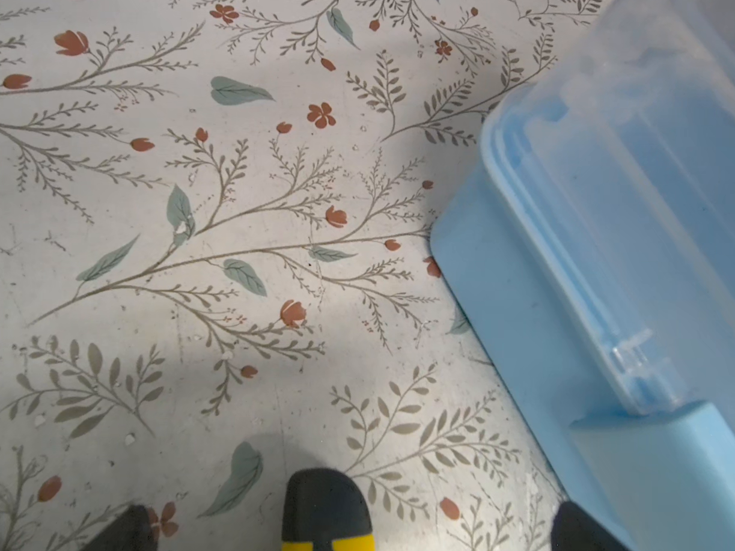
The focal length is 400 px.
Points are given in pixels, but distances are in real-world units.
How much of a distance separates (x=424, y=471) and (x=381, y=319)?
0.07 meters

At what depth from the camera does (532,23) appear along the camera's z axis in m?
0.32

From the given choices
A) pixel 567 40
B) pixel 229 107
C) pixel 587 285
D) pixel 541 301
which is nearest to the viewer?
pixel 587 285

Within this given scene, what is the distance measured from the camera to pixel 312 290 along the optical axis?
0.616 feet

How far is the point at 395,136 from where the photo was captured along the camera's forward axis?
238 mm

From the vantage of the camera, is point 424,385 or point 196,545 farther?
point 424,385

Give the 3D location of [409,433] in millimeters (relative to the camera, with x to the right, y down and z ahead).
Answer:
(18, 65, 175)

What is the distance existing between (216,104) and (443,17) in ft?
0.57

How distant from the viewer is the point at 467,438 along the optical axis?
0.18 m

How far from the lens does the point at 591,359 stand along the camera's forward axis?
14.2 centimetres

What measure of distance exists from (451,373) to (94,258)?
0.538 feet

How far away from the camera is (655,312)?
0.12 metres

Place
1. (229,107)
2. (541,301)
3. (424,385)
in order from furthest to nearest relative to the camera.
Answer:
(229,107), (424,385), (541,301)

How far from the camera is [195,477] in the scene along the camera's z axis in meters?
0.15

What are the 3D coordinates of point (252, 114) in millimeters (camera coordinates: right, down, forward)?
(-61, -79, 216)

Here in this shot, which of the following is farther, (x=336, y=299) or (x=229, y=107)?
(x=229, y=107)

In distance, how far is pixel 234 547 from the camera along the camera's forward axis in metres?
0.14

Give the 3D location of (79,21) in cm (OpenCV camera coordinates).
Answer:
(-14.8, -12.2, 20.8)

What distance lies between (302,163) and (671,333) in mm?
168

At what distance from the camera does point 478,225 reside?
0.17m

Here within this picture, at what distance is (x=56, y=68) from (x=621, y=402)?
27.3cm

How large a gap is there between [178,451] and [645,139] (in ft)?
0.60
